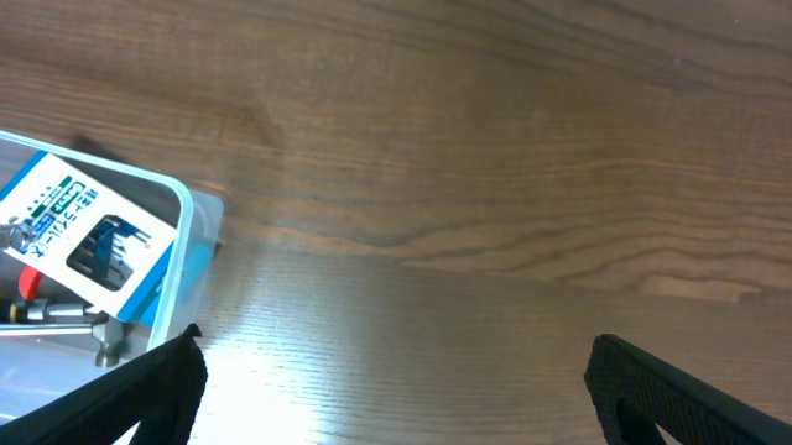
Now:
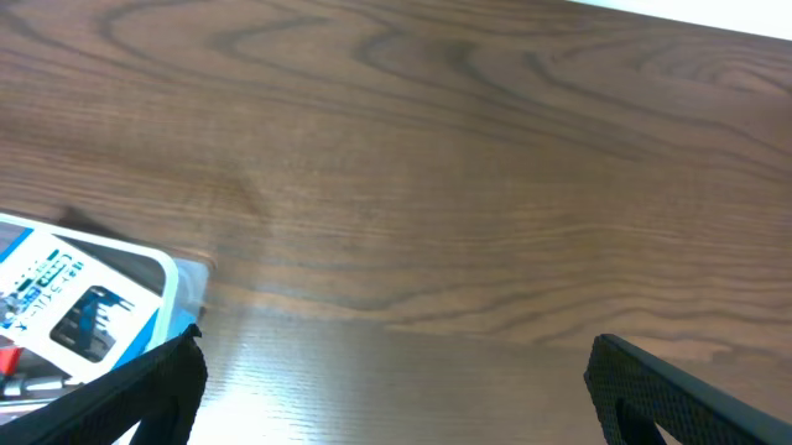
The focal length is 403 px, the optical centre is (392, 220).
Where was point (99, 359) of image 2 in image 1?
[117, 288]
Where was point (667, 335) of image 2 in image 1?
[694, 276]
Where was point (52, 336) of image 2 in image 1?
[69, 264]
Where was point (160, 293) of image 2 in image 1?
[174, 227]
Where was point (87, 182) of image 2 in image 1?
[89, 111]
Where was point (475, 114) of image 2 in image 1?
[503, 36]
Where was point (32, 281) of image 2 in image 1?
[46, 207]
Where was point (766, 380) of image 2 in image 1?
out of view
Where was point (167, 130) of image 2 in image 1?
[170, 54]
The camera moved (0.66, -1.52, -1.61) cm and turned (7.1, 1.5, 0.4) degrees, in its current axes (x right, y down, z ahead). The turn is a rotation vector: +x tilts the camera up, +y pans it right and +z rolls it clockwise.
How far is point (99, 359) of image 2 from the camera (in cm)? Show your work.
Same point in image 1: (117, 288)
Lens distortion: small
With the camera's turn undone = (117, 288) rotated by (-7.1, -1.5, -0.4) degrees = (93, 345)
Parallax in y = 345 - 359 = -14 px
Pixels from centre = 345 - 220 = 125 px
Depth = (focal length × move down - pixels from centre × move ahead) / parallax = (403 × (-1.52) - 125 × (-1.61)) / (-14) = (-612.56 - (-201.25)) / (-14) = -411.31 / (-14) = 29.4 cm
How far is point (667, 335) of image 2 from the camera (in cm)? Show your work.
Same point in image 1: (694, 276)
Lens distortion: small
With the camera's turn undone = (694, 276) rotated by (-7.1, -1.5, -0.4) degrees = (686, 324)
Parallax in x = 686 - 667 = 19 px
Pixels from centre = 686 - 392 = 294 px
Depth = (focal length × move right - pixels from centre × move ahead) / parallax = (403 × 0.66 - 294 × (-1.61)) / 19 = (265.98 - (-473.34)) / 19 = 739.32 / 19 = 38.9 cm
